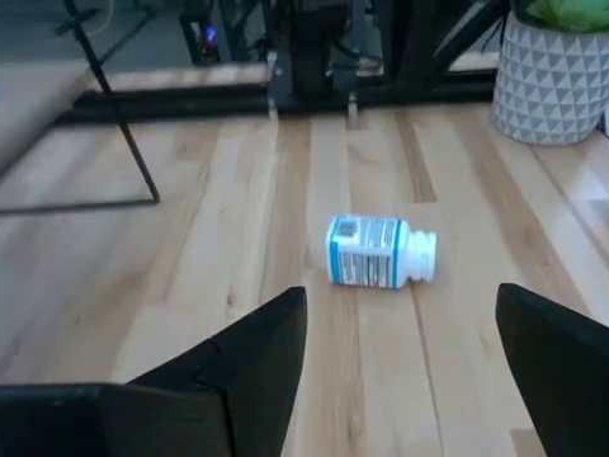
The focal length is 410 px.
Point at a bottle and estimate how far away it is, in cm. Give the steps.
Location: (379, 254)
Endpoints: (324, 247), (434, 256)
Apparent span = sqrt((434 - 324)**2 + (256 - 247)**2) = 110 px
True span ~ 8.3 cm
Distance = focal length * true span / apparent span = 410 * 8.3 / 110 = 30.9 cm
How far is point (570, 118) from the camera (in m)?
0.458
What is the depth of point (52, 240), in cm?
39.1
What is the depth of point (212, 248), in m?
0.377
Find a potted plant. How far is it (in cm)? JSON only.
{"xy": [566, 36], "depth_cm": 40.6}
